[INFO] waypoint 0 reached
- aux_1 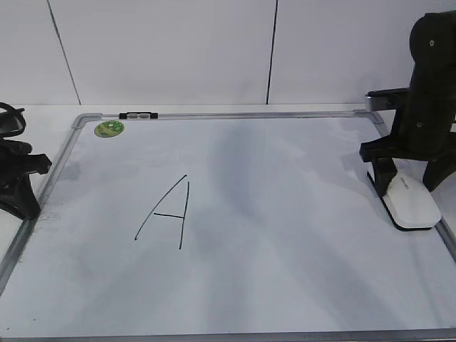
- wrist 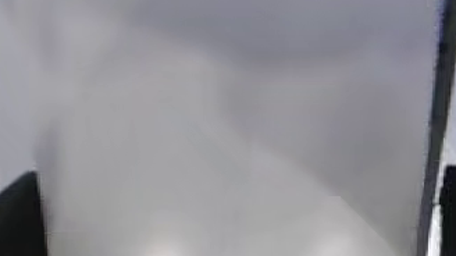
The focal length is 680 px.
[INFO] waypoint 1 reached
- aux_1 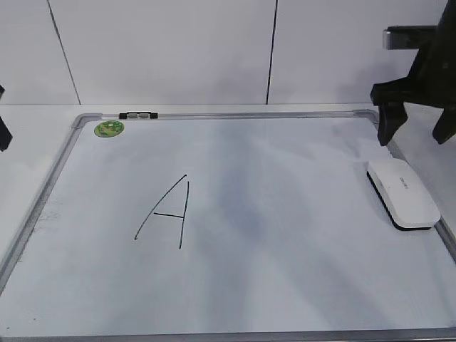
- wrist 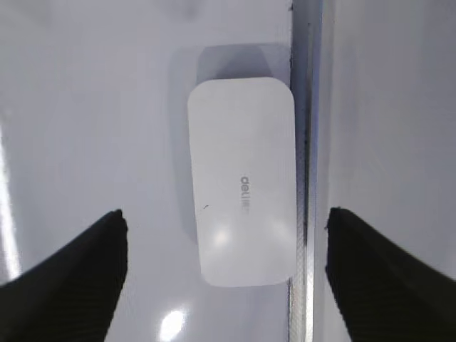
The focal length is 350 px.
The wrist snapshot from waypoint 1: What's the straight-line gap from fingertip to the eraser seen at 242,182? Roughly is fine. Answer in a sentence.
I'd put it at 10cm.
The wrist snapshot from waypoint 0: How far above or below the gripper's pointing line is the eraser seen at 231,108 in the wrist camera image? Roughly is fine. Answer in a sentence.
Go 2cm up.
